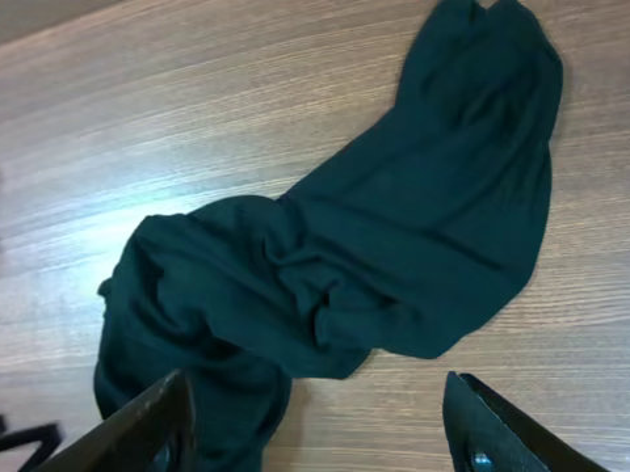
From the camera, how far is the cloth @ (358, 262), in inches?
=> 13.8 in
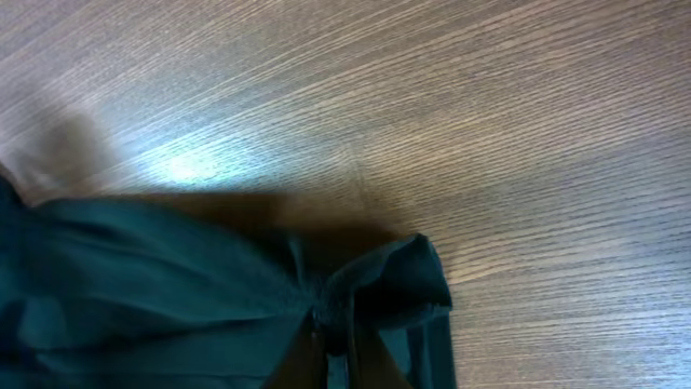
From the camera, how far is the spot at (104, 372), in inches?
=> 11.8 in
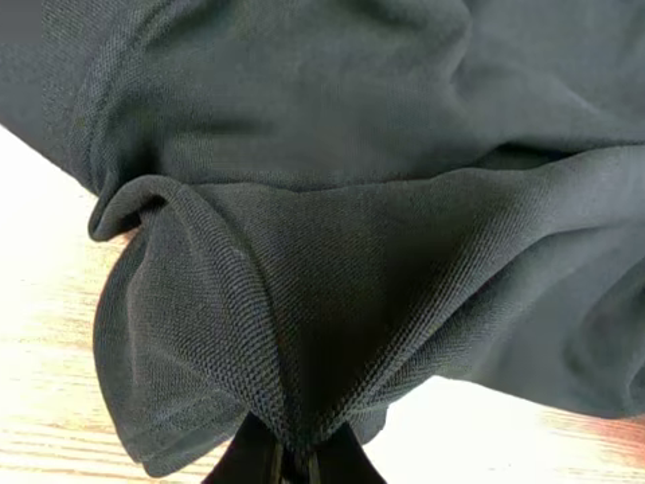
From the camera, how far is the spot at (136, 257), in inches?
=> 6.5 in
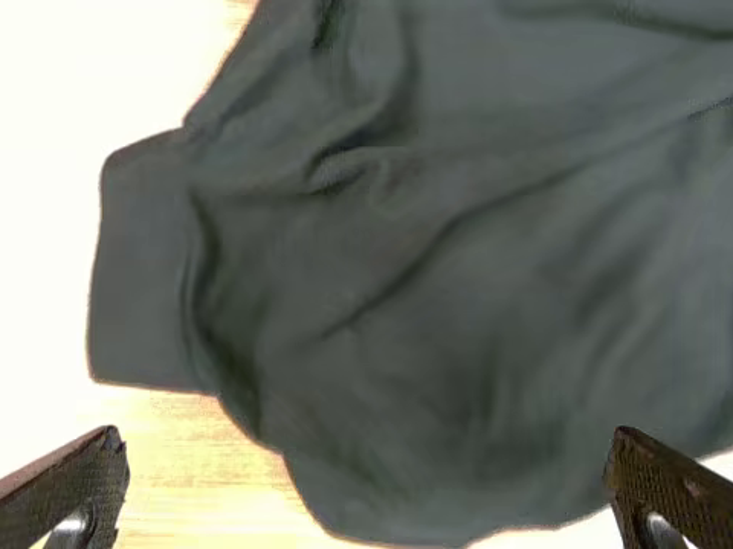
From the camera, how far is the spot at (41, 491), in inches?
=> 2.8 in
